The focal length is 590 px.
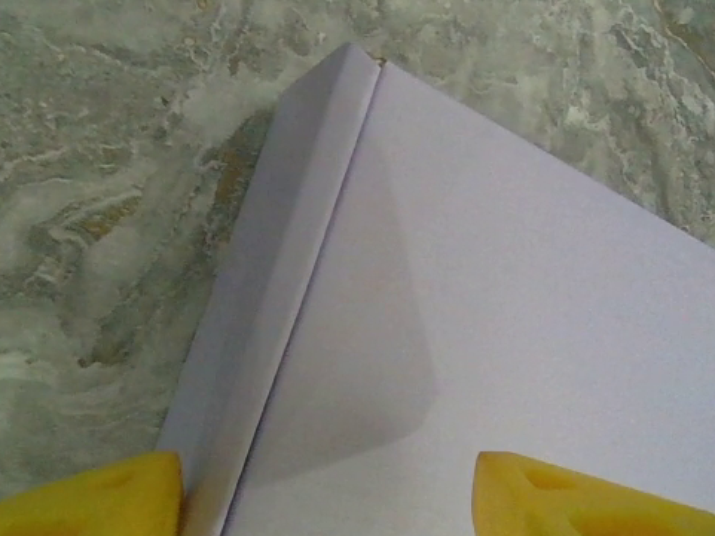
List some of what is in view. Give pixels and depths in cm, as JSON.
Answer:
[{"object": "box", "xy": [507, 342], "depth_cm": 11.2}]

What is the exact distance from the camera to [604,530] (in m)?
0.071

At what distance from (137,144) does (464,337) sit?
0.078 metres

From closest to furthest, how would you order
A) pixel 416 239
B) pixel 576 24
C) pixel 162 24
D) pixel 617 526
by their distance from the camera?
1. pixel 617 526
2. pixel 416 239
3. pixel 162 24
4. pixel 576 24

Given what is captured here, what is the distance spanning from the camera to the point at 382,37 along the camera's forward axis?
0.148 m

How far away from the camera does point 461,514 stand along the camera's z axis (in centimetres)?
10.9

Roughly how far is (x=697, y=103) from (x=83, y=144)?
192 mm

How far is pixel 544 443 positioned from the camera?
117 millimetres

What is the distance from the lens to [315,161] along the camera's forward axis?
3.84 inches

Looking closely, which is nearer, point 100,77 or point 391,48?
point 100,77

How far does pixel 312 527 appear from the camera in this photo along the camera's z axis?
0.094 m

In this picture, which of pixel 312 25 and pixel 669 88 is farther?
pixel 669 88

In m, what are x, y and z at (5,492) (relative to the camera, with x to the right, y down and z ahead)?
(-0.070, 0.045, 0.111)

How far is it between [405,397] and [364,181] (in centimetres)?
3.8

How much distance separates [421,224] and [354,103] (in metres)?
0.024

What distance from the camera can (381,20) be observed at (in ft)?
0.484

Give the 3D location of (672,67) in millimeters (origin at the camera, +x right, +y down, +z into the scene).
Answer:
(103, -65, 195)

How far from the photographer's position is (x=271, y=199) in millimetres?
112
